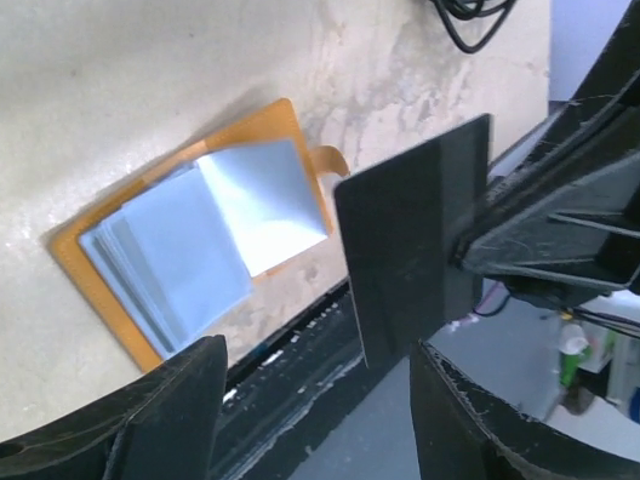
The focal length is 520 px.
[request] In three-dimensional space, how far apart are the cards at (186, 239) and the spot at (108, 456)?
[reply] about 23.7 cm
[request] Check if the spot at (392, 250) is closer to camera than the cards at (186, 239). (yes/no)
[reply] yes
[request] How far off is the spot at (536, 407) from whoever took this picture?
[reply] about 87.3 cm
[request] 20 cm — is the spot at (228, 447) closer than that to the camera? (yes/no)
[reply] no
